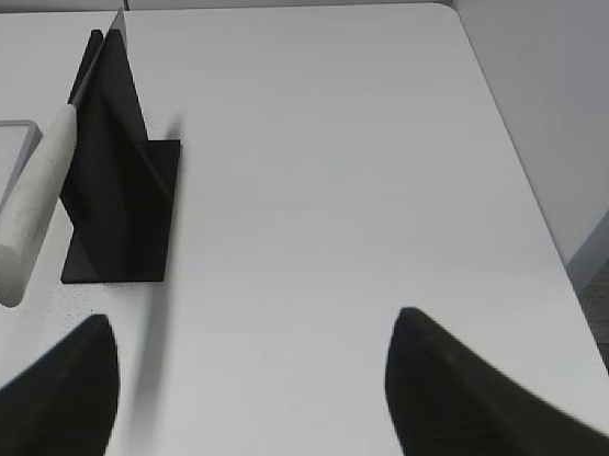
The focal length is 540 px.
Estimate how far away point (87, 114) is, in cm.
34.3
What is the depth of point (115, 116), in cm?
38.5
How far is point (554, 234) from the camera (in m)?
0.43
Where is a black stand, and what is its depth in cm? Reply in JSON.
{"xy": [121, 185], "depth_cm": 40.8}
